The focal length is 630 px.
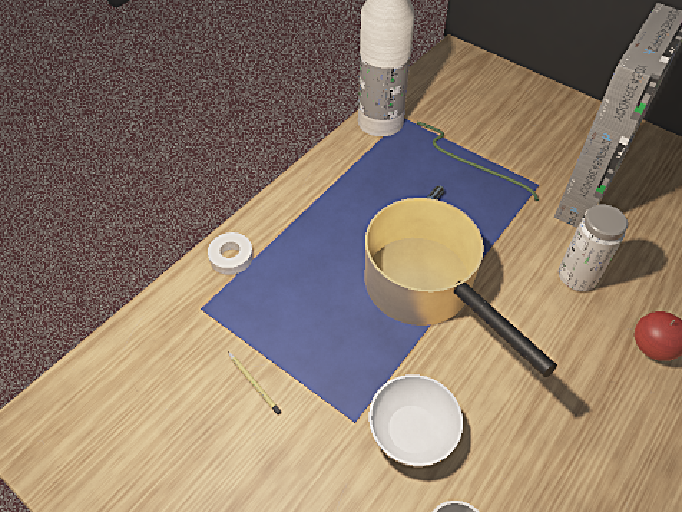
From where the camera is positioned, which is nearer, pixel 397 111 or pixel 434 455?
pixel 434 455

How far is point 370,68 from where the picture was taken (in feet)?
3.474

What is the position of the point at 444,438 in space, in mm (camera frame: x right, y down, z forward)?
(135, 236, 822)

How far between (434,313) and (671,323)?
320 millimetres

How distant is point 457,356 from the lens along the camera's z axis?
0.905m

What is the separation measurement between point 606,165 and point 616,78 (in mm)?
148

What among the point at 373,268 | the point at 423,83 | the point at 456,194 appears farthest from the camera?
the point at 423,83

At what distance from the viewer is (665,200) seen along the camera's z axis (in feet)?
3.558

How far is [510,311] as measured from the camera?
0.950 m

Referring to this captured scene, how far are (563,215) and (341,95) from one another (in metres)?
1.623

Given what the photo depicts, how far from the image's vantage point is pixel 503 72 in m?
1.293

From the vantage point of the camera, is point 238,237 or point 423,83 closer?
point 238,237

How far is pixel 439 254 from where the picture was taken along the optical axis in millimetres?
1005

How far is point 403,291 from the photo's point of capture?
869 mm

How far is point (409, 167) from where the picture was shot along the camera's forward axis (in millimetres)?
1126

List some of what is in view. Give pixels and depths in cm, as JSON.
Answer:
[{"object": "box", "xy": [623, 111], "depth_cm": 85.0}]

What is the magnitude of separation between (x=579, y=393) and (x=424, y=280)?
0.271 metres

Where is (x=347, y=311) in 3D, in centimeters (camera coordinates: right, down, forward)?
(1.0, 8.4, 94.6)
